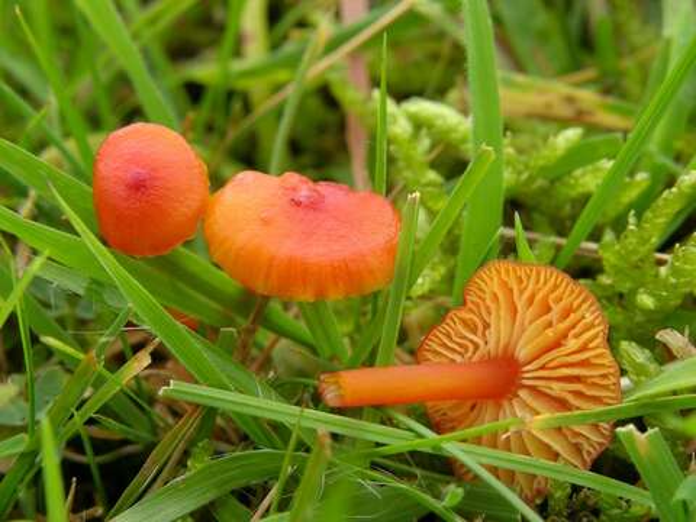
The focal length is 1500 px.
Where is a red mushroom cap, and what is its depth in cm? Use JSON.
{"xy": [302, 237], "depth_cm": 16.5}
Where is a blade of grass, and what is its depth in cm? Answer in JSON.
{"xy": [395, 438], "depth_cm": 15.9}
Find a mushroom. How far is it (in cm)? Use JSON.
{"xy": [505, 369], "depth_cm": 16.7}
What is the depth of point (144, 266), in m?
0.174
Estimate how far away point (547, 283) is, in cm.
16.5
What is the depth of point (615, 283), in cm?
18.6
